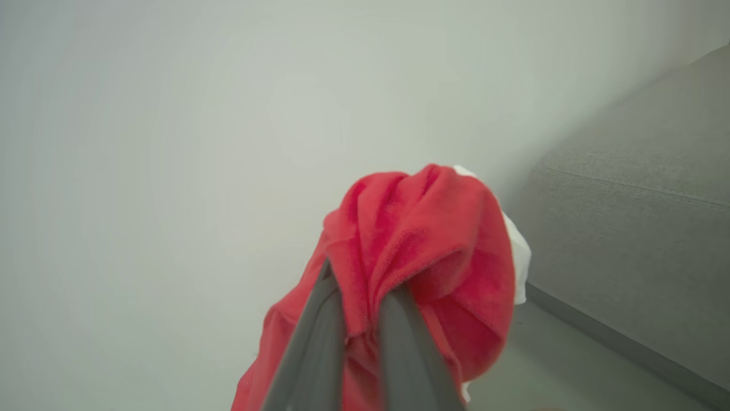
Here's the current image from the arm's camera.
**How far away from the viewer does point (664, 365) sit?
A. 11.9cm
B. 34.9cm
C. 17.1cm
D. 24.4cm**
B

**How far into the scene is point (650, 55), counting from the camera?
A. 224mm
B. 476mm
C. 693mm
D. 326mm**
C

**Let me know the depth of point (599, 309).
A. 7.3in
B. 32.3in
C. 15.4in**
C

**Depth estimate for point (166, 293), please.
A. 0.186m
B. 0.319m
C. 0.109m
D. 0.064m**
B

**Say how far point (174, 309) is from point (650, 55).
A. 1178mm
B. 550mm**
A

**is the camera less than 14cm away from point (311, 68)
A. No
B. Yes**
A

